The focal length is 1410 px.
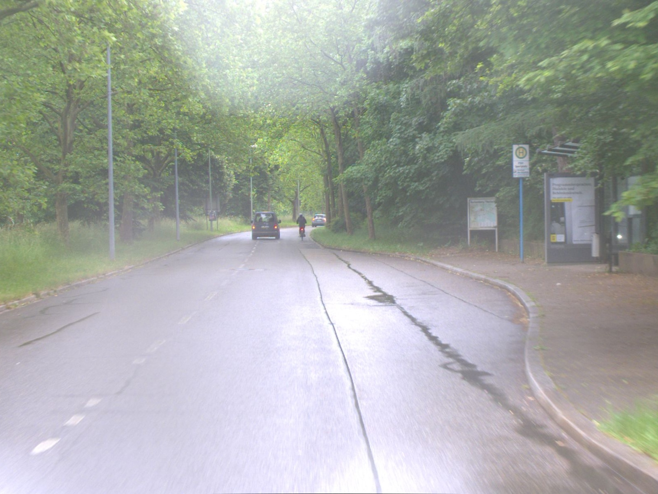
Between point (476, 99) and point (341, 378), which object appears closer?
point (341, 378)

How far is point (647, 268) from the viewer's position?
3022 centimetres

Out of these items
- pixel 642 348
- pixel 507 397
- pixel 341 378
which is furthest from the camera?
pixel 642 348

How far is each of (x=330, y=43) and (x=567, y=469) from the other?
55.9m

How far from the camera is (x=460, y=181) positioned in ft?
170

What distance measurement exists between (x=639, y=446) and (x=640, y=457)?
23cm

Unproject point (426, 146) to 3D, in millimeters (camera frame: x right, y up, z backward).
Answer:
(3530, 3624, -51059)

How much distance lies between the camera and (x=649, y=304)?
21.4 metres

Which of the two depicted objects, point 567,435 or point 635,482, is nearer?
point 635,482

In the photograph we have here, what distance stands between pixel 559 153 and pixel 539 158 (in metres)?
2.57

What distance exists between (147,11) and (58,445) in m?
19.8

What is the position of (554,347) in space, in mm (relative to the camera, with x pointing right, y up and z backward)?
(2498, -1104, -15597)

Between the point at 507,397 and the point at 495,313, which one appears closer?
the point at 507,397

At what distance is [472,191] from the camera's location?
2022 inches

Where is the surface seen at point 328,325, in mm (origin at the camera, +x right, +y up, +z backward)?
(-3, -1122, -20264)

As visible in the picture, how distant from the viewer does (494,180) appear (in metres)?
44.1

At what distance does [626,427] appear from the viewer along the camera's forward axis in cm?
916

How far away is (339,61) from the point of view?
63.8 metres

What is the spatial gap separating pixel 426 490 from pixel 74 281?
980 inches

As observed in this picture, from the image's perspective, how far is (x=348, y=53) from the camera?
73422 mm

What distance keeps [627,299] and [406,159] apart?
31.6m

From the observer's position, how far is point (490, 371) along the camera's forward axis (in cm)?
1458

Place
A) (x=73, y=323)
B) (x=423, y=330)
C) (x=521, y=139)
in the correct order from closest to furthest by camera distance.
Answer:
(x=423, y=330)
(x=73, y=323)
(x=521, y=139)
